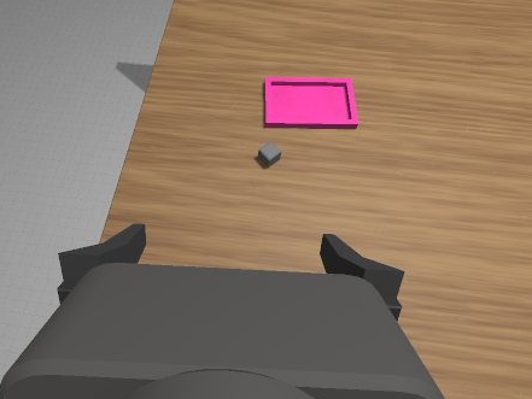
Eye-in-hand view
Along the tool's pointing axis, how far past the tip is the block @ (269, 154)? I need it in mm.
The remaining forward travel before the fingers are even with the block @ (269, 154) is 253 millimetres.

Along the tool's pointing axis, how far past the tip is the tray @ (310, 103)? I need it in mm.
The remaining forward travel before the fingers are even with the tray @ (310, 103) is 336 millimetres.

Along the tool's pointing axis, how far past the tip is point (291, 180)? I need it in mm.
The remaining forward travel before the fingers are even with point (291, 180) is 250 millimetres.

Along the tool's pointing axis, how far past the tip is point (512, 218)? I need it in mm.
The remaining forward travel before the fingers are even with point (512, 218) is 214 millimetres.

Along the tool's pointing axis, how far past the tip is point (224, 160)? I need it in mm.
The remaining forward travel before the fingers are even with point (224, 160) is 270 millimetres.

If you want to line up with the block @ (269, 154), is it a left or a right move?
Relative to the gripper, the block @ (269, 154) is on the right.

